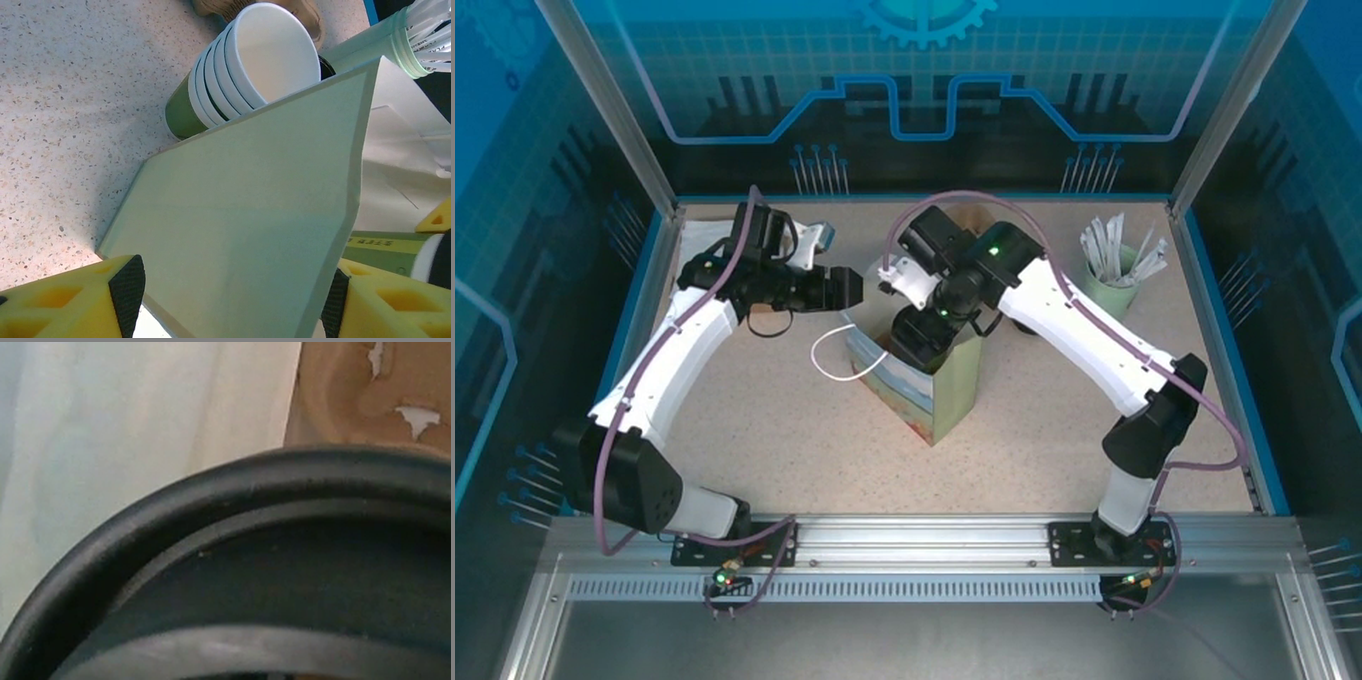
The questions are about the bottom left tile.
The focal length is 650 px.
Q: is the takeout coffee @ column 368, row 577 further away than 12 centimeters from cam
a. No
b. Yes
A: a
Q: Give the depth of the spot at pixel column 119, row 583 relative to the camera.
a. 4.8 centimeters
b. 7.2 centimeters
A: b
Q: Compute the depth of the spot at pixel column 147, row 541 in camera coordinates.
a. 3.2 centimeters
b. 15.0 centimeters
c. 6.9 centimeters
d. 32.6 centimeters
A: c
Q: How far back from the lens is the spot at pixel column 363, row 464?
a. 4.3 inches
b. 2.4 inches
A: b
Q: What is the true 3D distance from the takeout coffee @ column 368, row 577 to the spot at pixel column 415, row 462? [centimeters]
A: 1.3 centimeters
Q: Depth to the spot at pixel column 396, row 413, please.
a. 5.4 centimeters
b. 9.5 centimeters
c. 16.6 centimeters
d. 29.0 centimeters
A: d
